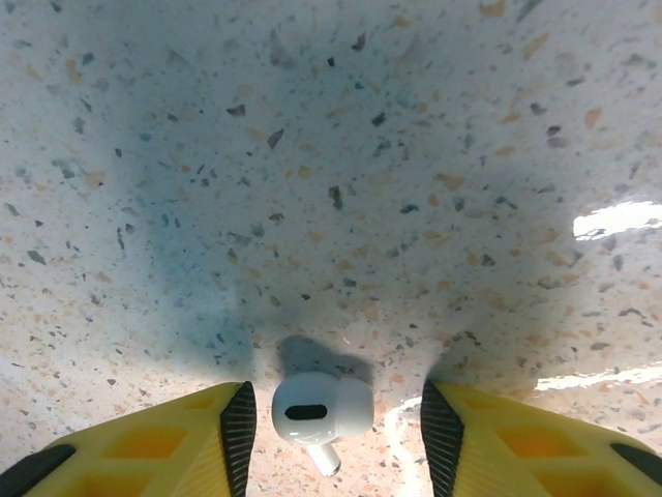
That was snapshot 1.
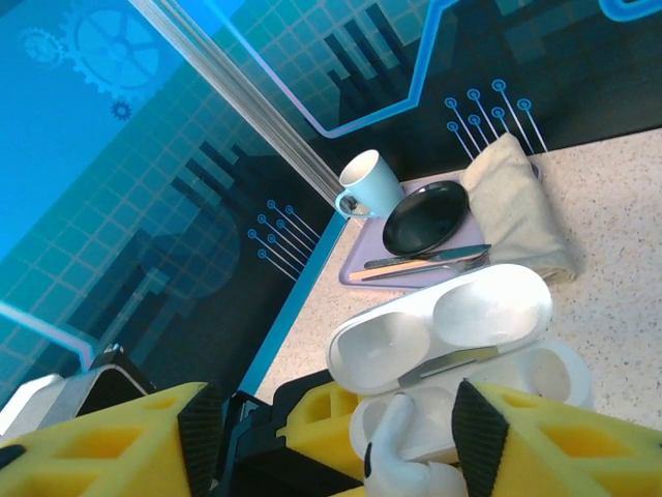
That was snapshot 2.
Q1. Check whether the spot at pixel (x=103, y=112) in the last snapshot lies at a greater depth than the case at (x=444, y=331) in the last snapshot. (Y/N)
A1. Y.

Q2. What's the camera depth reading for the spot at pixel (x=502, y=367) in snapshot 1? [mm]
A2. 83 millimetres.

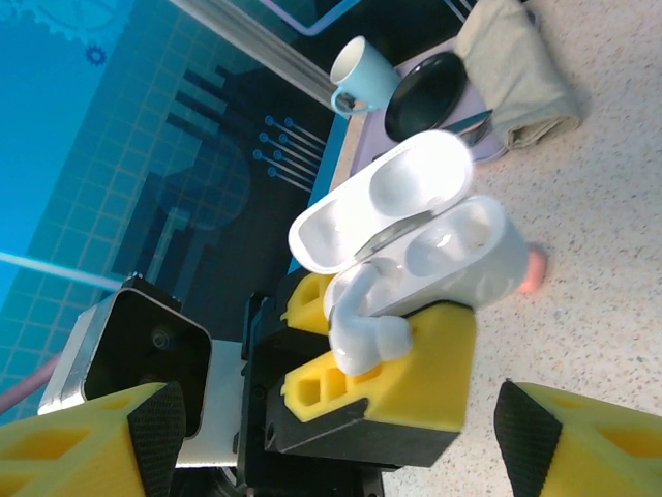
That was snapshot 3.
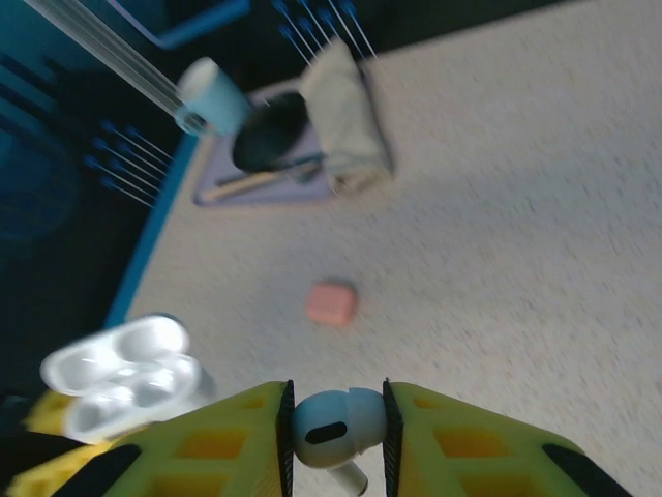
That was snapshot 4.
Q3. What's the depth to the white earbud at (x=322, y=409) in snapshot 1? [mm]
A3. 83 millimetres.

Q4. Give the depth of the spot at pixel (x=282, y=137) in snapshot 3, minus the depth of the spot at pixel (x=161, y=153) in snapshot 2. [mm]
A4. 135 millimetres.

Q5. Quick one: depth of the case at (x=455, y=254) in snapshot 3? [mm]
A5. 107 millimetres.

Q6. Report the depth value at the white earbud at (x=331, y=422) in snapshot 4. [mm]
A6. 81 millimetres.

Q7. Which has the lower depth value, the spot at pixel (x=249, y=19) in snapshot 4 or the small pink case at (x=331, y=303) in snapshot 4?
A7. The small pink case at (x=331, y=303) in snapshot 4.

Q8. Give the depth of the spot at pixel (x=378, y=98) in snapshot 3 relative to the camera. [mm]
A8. 687 millimetres.

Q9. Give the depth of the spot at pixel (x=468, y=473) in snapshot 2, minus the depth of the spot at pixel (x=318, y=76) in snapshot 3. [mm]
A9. -735 millimetres.

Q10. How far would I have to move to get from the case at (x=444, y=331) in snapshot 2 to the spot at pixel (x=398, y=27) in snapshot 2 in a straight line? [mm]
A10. 536 millimetres.

